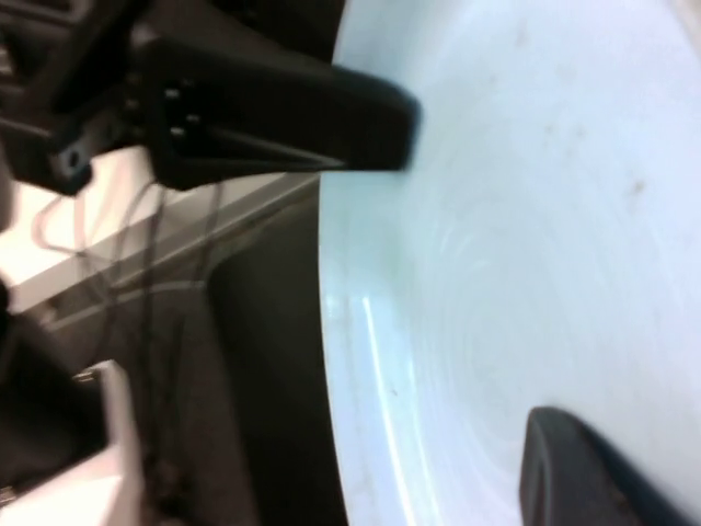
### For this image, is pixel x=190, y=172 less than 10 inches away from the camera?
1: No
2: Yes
2

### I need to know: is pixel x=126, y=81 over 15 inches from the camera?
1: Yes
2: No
2

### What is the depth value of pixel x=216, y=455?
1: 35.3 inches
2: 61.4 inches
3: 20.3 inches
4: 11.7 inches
3

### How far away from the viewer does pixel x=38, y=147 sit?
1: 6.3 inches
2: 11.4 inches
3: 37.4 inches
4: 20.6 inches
1

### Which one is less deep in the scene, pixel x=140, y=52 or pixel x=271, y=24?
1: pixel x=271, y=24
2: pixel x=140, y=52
2

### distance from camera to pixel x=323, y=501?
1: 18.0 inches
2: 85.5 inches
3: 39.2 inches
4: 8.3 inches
1

